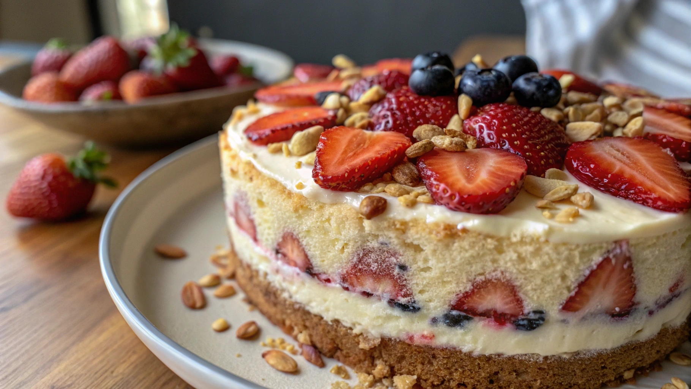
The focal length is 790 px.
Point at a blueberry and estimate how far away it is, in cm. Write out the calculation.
Location: (485, 86)
Endpoints: (458, 83), (510, 88)
Span in pixels = sqrt((510 - 458)**2 + (88 - 83)**2) = 52 px
Real span ~ 1.7 cm
Distance from the camera = focal length * real span / span in pixels = 790 * 1.7 / 52 = 25.8 cm
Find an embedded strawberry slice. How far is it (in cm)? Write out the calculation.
Location: (472, 177)
Endpoints: (420, 175), (522, 180)
Span in pixels = sqrt((522 - 420)**2 + (180 - 175)**2) = 102 px
Real span ~ 2.8 cm
Distance from the camera = focal length * real span / span in pixels = 790 * 2.8 / 102 = 21.7 cm
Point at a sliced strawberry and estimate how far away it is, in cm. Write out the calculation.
Location: (519, 135)
Endpoints: (472, 115), (565, 152)
Span in pixels = sqrt((565 - 472)**2 + (152 - 115)**2) = 100 px
Real span ~ 3.0 cm
Distance from the camera = focal length * real span / span in pixels = 790 * 3.0 / 100 = 23.7 cm
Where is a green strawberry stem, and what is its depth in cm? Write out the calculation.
Location: (90, 165)
Endpoints: (77, 153), (116, 186)
Span in pixels = sqrt((116 - 77)**2 + (186 - 153)**2) = 51 px
Real span ~ 2.0 cm
Distance from the camera = focal length * real span / span in pixels = 790 * 2.0 / 51 = 31.0 cm
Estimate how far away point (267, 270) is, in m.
0.26
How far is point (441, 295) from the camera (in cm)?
22.0
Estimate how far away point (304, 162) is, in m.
0.24
